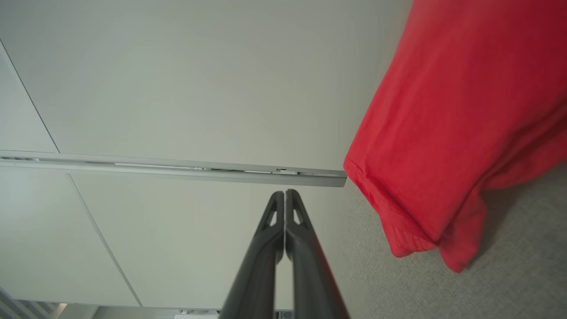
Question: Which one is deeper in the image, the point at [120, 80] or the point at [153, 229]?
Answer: The point at [153, 229]

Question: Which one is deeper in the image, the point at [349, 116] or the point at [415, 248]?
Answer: The point at [349, 116]

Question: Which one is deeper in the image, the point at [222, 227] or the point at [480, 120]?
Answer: The point at [222, 227]

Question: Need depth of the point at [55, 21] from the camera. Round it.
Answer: 51 cm

